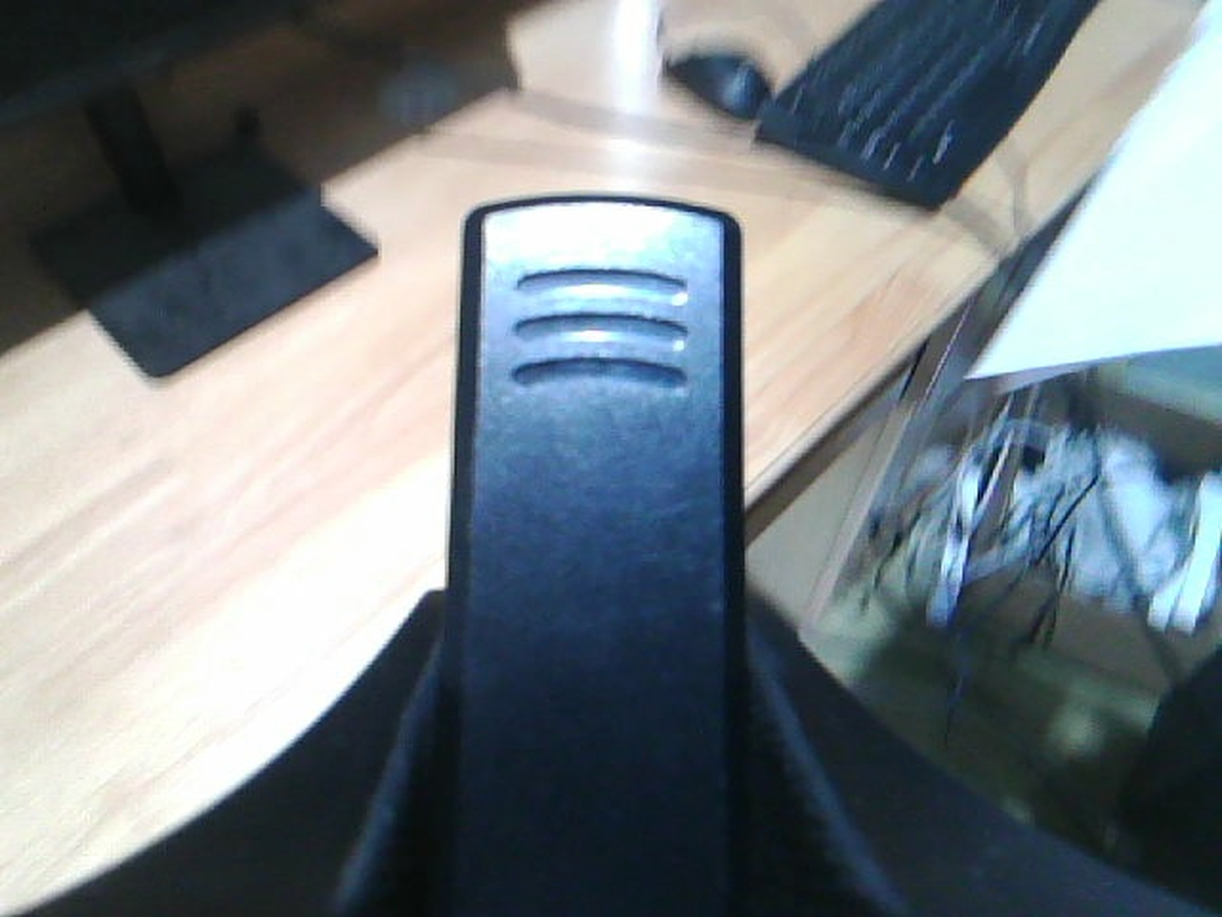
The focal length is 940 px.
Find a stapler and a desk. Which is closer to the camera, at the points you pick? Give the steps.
Stapler: pixel (594, 518), depth ≈ 9.6 cm
Desk: pixel (210, 518), depth ≈ 51.0 cm
Comparison: 9.6 < 51.0
Closer: stapler
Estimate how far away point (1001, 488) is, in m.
1.22
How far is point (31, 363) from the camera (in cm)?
59.2
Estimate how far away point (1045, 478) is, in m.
1.20
